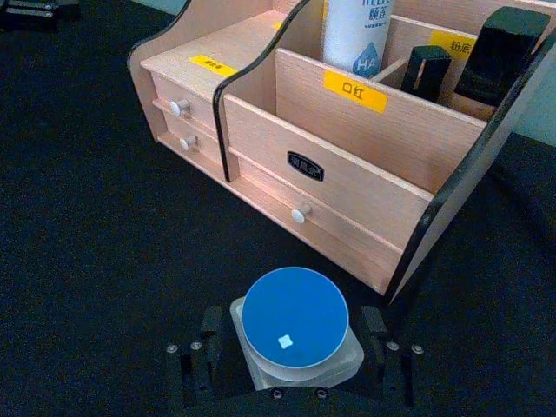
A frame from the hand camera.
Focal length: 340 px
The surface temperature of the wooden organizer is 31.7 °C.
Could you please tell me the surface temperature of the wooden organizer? It is 31.7 °C.
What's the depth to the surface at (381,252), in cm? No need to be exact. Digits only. 23
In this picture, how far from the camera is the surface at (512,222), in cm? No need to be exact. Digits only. 27
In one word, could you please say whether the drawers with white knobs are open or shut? Shut
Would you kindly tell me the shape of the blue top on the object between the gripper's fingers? It is round, like a flat disc.
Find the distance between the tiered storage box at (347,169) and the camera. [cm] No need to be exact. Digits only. 20
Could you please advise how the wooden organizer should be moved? Keep it level and support it from underneath so the items inside don't tip over.
